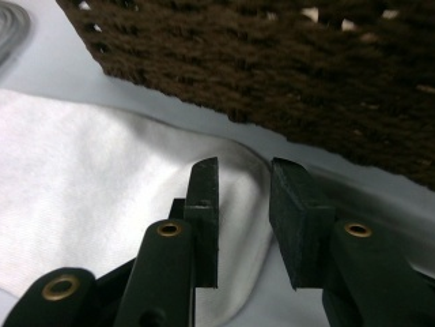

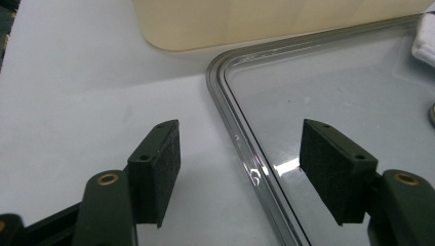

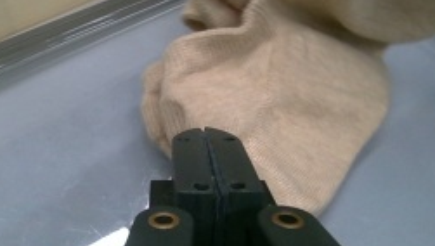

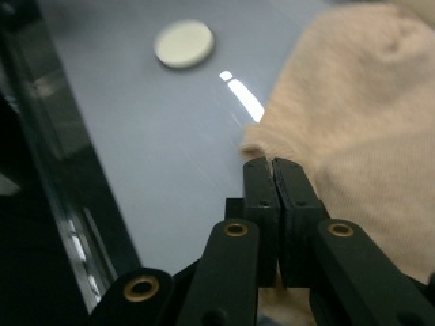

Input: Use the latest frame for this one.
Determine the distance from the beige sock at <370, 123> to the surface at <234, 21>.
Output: About 118 mm, straight-line.
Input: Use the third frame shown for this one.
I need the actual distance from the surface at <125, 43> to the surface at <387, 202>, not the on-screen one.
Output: My estimate is 119 mm.
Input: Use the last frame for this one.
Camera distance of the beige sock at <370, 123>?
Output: 104 mm.
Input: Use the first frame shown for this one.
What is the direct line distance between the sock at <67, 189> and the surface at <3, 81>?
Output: Best guess: 87 mm.
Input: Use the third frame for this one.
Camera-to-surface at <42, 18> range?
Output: That's 154 mm.
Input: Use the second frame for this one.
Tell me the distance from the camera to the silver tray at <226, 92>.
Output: 147 mm, roughly.
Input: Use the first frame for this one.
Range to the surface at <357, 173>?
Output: The camera is 122 mm from the surface at <357, 173>.
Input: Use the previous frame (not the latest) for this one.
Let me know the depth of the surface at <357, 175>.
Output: Estimated at 145 mm.
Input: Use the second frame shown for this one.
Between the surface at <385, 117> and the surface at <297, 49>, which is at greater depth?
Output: The surface at <297, 49> is the farther one.
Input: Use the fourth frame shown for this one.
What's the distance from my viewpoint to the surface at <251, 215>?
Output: Close to 77 mm.
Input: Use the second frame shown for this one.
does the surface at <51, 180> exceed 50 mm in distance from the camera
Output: yes
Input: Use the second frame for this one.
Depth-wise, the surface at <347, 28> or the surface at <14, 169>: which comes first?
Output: Closer: the surface at <14, 169>
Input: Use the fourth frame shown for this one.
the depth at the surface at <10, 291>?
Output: Its depth is about 142 mm.
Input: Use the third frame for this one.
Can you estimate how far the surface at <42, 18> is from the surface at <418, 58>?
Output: About 170 mm, straight-line.
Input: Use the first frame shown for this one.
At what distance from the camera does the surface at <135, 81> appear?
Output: About 151 mm.
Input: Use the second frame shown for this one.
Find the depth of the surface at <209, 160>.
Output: Somewhere near 122 mm.
